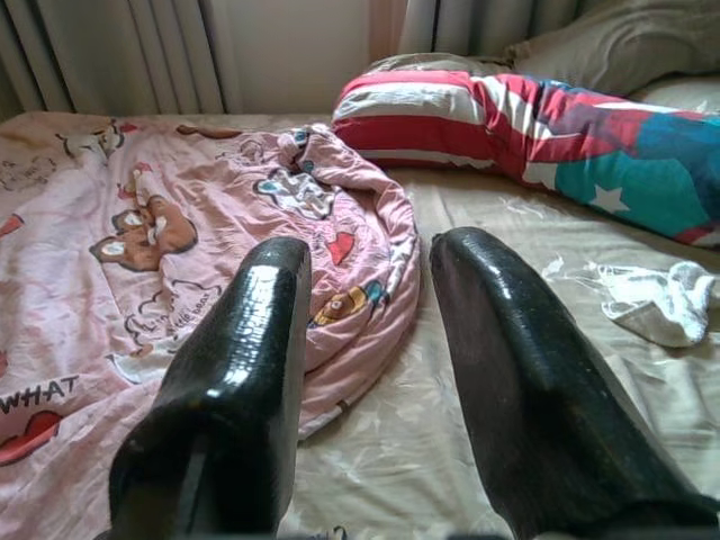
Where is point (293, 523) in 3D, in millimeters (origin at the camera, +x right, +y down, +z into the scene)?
(-60, 230, 396)

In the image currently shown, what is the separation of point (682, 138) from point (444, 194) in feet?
1.284

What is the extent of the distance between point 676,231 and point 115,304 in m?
0.866

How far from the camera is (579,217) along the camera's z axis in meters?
0.814

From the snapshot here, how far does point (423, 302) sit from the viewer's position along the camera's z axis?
64.0 cm

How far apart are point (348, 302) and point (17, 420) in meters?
0.355

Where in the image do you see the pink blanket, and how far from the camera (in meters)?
(168, 249), 0.700 meters

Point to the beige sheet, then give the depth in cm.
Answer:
(450,450), 45.4 cm

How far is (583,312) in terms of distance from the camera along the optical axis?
625mm

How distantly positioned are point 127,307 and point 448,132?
66.3 centimetres

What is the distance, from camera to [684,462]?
446mm

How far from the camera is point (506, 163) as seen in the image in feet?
2.914

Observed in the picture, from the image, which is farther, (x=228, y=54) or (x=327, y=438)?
(x=228, y=54)

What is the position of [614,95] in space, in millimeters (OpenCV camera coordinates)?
(565, -378, 985)

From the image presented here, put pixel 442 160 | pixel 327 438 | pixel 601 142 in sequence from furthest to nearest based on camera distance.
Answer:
pixel 442 160 > pixel 601 142 > pixel 327 438

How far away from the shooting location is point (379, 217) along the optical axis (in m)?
0.770

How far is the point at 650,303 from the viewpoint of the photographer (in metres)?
0.599

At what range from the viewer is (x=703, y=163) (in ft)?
2.189

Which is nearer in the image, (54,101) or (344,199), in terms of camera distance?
(344,199)
